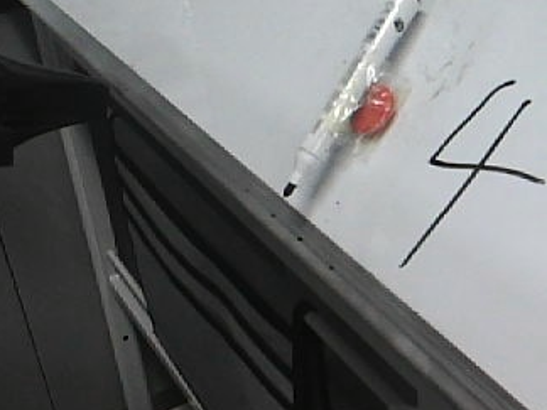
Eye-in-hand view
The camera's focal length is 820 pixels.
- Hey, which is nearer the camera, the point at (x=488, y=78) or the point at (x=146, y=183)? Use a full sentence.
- In the depth comparison of the point at (x=488, y=78) and the point at (x=146, y=183), the closer one is the point at (x=488, y=78).
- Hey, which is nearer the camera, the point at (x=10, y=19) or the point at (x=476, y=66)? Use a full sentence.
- In the depth comparison of the point at (x=10, y=19) and the point at (x=476, y=66), the closer one is the point at (x=476, y=66).
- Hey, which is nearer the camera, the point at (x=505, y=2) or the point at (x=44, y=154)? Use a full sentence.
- In the depth comparison of the point at (x=505, y=2) and the point at (x=44, y=154), the closer one is the point at (x=505, y=2).
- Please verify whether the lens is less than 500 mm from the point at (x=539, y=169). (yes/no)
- Yes.
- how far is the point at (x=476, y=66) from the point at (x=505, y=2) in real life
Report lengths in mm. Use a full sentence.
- In the real scene, the point at (x=505, y=2) and the point at (x=476, y=66) are separated by 35 mm, point to point.
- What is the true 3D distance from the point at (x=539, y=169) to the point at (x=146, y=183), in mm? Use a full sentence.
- The 3D distance between the point at (x=539, y=169) and the point at (x=146, y=183) comes to 443 mm.
